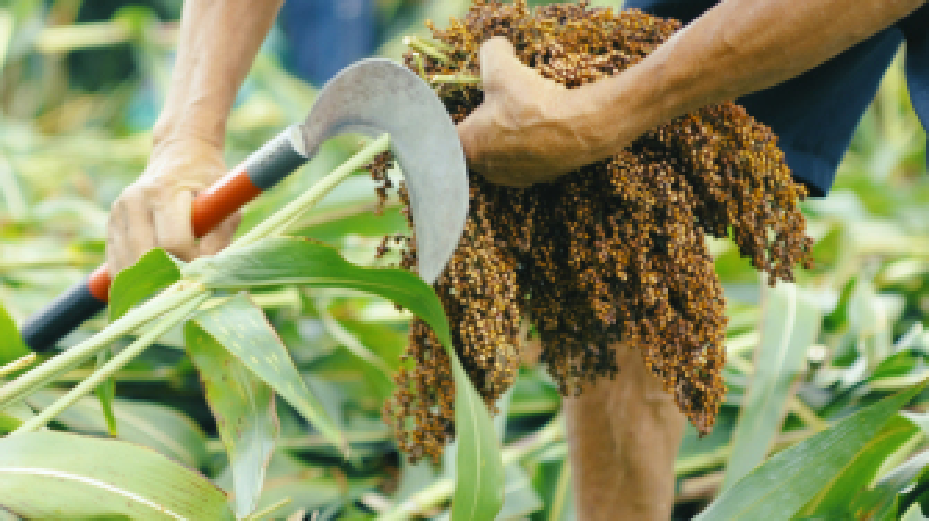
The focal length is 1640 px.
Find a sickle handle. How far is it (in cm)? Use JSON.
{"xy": [201, 220], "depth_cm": 129.1}
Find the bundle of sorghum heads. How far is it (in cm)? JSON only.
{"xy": [592, 234], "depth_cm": 118.6}
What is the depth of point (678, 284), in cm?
116.6
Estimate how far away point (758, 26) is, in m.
1.05
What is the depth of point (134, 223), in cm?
132.4
